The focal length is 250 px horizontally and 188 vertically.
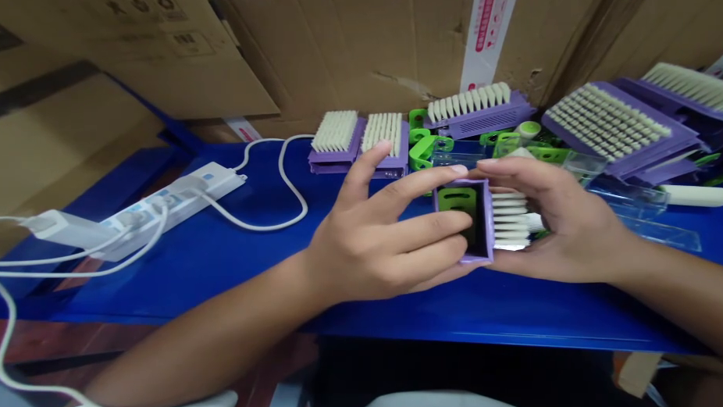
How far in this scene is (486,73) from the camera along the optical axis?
1.116 feet

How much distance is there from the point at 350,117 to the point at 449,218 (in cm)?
31.8

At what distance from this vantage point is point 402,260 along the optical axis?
0.127 m

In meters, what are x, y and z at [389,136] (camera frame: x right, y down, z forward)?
(0.041, -0.120, 0.342)

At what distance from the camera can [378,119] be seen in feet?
1.214

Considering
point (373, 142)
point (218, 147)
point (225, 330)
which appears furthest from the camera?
point (218, 147)

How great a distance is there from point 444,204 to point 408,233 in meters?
0.061

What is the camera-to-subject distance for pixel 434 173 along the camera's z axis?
0.140 metres

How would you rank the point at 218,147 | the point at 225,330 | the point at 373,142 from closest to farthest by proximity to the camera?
the point at 225,330, the point at 373,142, the point at 218,147

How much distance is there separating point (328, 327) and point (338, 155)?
276mm

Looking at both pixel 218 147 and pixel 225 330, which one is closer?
pixel 225 330

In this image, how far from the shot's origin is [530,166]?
12.8cm

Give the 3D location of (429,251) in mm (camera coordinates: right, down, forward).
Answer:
(38, 35, 132)

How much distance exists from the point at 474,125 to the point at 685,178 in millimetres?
265

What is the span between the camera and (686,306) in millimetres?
147

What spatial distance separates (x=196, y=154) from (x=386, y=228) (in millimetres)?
507

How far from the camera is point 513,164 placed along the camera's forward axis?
0.431 feet

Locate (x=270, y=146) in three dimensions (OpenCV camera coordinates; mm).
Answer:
(-166, -141, 490)

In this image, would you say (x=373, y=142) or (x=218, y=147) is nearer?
(x=373, y=142)

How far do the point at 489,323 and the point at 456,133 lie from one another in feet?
1.038

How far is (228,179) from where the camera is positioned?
39.6cm

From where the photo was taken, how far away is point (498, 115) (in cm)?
32.5
